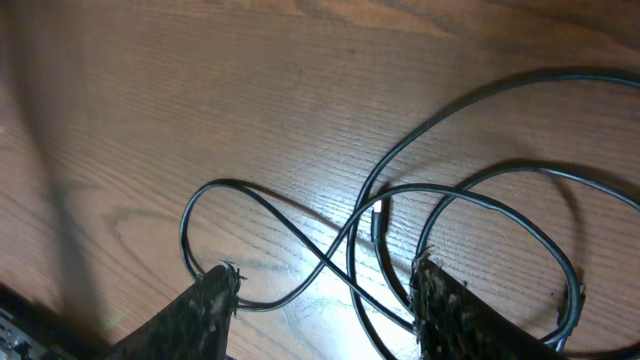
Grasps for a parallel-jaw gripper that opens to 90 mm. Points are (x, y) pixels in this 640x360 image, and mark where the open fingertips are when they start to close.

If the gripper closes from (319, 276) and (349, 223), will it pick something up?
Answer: Yes

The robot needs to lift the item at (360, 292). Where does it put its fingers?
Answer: [[345, 288], [356, 236]]

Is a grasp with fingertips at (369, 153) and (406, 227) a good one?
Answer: Yes

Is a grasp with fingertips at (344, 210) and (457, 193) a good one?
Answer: No

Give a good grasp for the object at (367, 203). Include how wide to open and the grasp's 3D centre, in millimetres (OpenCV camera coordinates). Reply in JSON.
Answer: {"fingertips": [[366, 181], [386, 215]], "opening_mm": 25, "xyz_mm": [38, 13, 210]}

